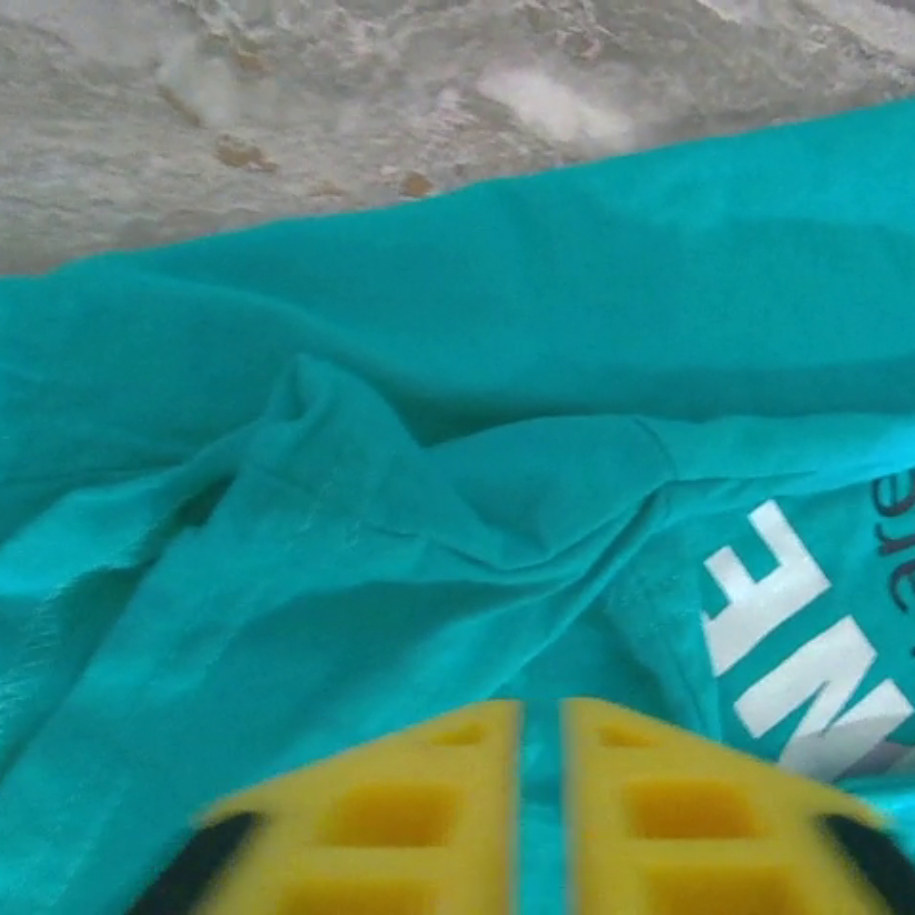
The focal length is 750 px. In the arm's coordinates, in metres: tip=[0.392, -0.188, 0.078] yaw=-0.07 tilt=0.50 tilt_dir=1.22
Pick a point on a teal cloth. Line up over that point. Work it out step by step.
Teal cloth: pixel (281, 494)
Going straight down, the gripper lands at: (503, 657)
Gap right in the picture ~ -0.038 m
Gap up in the picture ~ 0.029 m
Picture right, in the arm's axes = (cos(yaw), sin(yaw)) = (cos(-0.07), sin(-0.07)) = (0.998, -0.070)
Picture up, in the arm's axes = (-sin(yaw), cos(yaw)) = (0.070, 0.998)
Move = gap right * picture right + gap up * picture up = -0.038 * (0.998, -0.070) + 0.029 * (0.070, 0.998) = (-0.036, 0.032) m
Target = tip + move = (0.392, -0.188) + (-0.036, 0.032) = (0.356, -0.156) m
Distance to move = sqrt((-0.036)**2 + 0.032**2) = 0.048 m
Lined up before moving (within 0.02 m)? 0.048 >= 0.02, so no
